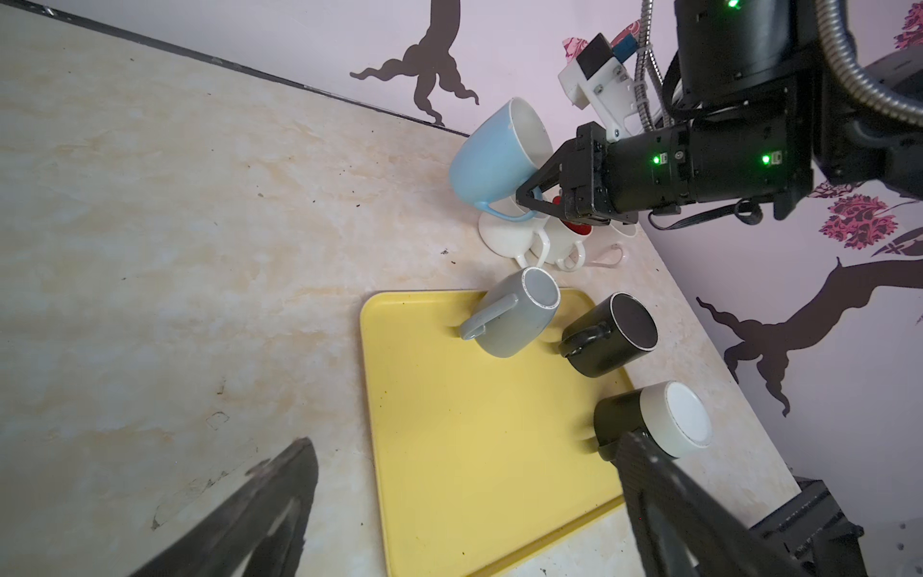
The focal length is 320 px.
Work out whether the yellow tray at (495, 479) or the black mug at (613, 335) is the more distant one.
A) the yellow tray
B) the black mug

B

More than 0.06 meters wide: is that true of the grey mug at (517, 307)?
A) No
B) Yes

B

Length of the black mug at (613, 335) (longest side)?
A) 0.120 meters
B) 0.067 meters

A

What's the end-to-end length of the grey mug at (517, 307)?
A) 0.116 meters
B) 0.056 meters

A

